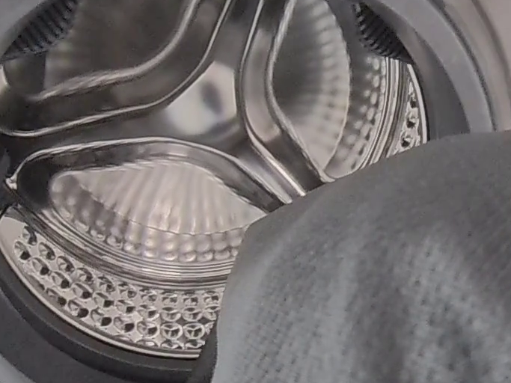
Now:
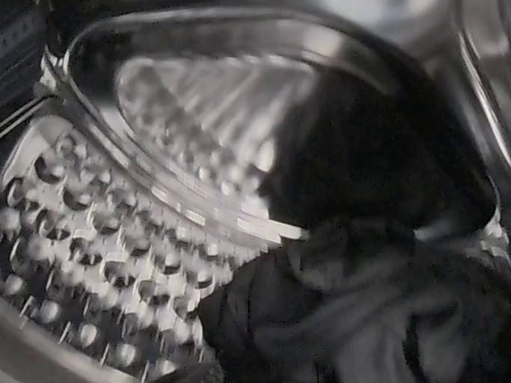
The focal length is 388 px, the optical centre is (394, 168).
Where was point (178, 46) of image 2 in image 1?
[87, 162]
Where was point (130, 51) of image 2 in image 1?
[57, 167]
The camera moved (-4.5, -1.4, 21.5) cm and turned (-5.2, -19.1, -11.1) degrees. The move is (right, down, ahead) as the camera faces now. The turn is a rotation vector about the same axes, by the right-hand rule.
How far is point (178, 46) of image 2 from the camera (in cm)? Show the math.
Same point in image 1: (87, 162)
Lens distortion: too large to triangulate
Depth by eye ≈ 23.7 cm
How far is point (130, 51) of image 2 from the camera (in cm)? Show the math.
Same point in image 1: (57, 167)
Lens distortion: too large to triangulate
Depth by eye ≈ 23.8 cm
